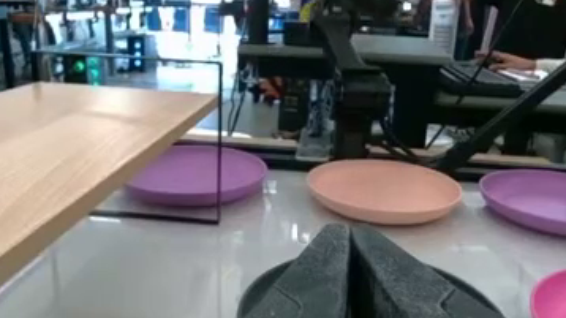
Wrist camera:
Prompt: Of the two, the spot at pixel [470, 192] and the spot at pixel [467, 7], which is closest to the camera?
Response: the spot at pixel [470, 192]

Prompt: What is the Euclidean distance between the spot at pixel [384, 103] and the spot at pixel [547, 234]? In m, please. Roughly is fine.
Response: 0.28 m

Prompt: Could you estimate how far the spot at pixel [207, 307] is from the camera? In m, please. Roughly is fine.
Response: 0.42 m

